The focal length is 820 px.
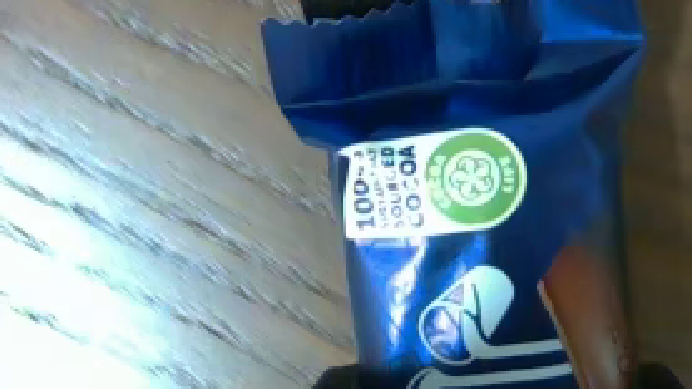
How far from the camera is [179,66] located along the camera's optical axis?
0.10m

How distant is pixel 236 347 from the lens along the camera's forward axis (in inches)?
4.22

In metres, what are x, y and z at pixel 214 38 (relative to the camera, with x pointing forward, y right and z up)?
(0.100, -0.015, 0.019)

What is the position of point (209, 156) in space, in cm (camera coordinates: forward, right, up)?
(10.3, -1.6, 0.5)

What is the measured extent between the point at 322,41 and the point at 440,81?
12mm

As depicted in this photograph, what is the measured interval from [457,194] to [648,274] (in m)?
0.03

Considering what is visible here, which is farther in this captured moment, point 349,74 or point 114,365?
point 114,365

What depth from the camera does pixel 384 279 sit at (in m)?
0.08

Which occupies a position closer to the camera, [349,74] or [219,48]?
[349,74]

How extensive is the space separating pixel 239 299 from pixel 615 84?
2.14 inches

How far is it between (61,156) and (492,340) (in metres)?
0.06

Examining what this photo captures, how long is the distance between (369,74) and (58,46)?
4.5cm

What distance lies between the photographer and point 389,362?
0.267 ft

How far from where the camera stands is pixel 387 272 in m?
0.08

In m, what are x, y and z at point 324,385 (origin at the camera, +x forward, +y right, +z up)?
(0.091, -0.002, -0.020)

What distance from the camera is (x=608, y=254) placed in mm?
78

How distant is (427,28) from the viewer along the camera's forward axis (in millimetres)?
78

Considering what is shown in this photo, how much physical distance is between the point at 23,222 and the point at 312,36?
50 millimetres

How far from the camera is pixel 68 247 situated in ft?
0.36

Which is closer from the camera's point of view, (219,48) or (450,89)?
(450,89)

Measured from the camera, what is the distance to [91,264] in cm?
10.9
